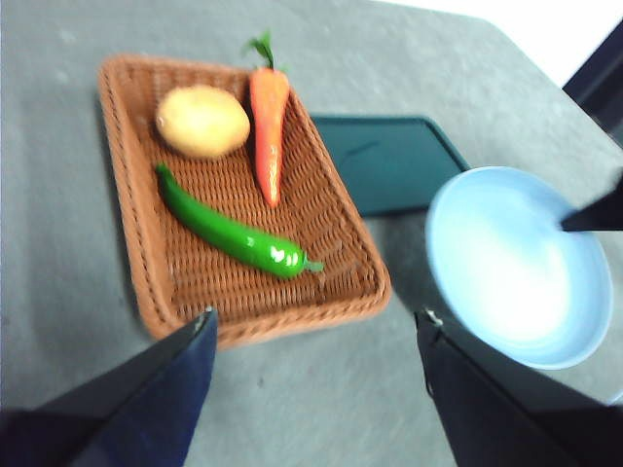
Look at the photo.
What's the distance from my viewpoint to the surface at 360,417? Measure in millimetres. 353 mm.
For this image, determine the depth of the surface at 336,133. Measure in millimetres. 563 mm.
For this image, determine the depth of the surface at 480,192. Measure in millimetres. 453 mm.
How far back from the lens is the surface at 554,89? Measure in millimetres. 967 mm.
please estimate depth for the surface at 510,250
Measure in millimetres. 450 mm.
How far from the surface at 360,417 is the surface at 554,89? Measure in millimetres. 904 mm.
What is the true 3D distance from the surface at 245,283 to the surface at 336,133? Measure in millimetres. 267 mm.
